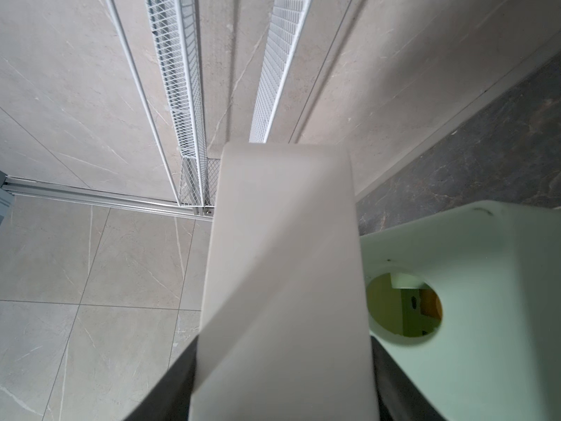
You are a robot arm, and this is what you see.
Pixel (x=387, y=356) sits 8 cm from the camera.
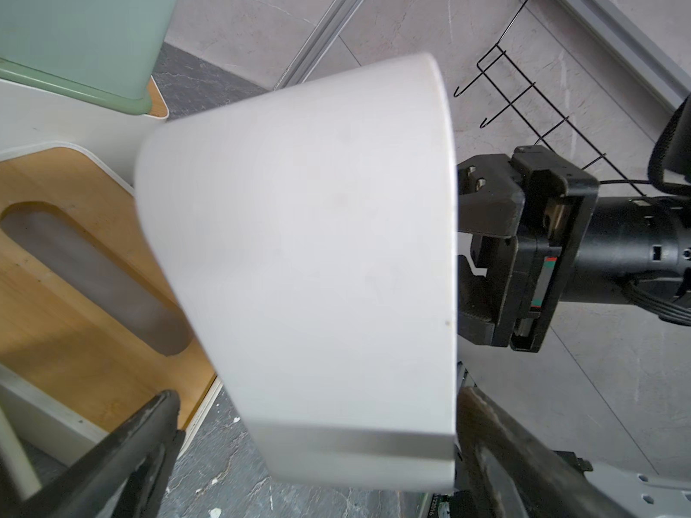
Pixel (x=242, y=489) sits 21 cm from the camera.
